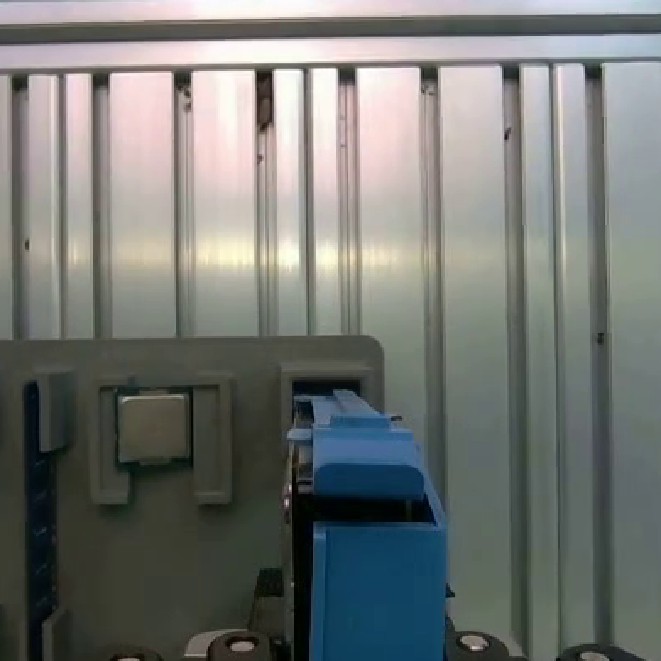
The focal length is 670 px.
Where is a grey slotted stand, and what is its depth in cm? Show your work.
Location: (112, 469)
Endpoints: (158, 341), (162, 653)
Apparent size = √((162 - 158)² + (653 - 341)²) = 312 px
Actual size ≈ 14.7 cm
Distance = focal length × actual size / apparent size = 670 × 14.7 / 312 = 31.6 cm
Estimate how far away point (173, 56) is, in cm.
32.5
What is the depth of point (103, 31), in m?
0.327
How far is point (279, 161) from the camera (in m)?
0.325
